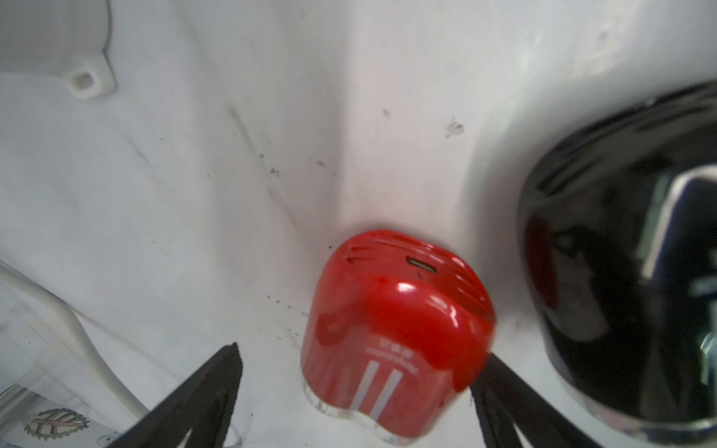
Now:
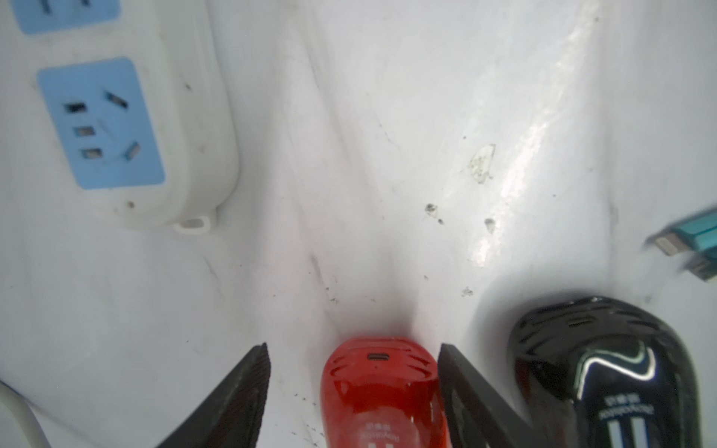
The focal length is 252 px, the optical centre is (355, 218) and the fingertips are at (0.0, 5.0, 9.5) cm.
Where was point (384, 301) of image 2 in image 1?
[336, 162]
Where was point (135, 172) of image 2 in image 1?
out of view
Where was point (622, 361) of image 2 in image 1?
out of view
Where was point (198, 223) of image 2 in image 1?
[87, 81]
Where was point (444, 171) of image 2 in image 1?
out of view
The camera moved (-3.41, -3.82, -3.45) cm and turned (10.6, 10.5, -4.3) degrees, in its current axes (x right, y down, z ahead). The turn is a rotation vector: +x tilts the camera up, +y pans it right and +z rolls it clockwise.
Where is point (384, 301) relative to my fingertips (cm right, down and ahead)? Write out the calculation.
Match in image 1: (336, 162)
Lens distortion: small, but non-square pixels can throw off triangulation
Estimated depth ≈ 11.6 cm
Right of the camera ≈ 1.4 cm
Down from the camera ≈ 3.6 cm
Offset = (right, down, depth) − fingertips = (1.4, 3.6, 11.6) − (0.0, 5.0, 9.5) = (1.4, -1.4, 2.1) cm
Is that point where the fingertips would close? no
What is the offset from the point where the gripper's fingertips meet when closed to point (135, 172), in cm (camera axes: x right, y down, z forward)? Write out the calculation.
Match in image 1: out of view, so can't triangulate
Estimated depth ≈ 8.0 cm
Right of the camera = (x − centre x) × depth ÷ focal length = (135 − 355) × 8.0 ÷ 252 = -7.0 cm
Down from the camera = (y − centre y) × depth ÷ focal length = (172 − 218) × 8.0 ÷ 252 = -1.5 cm
Offset = (right, down, depth) − fingertips = (-7.0, -1.5, 8.0) − (0.0, 5.0, 9.5) = (-7.0, -6.5, -1.5) cm
Is that point where the fingertips would close? no
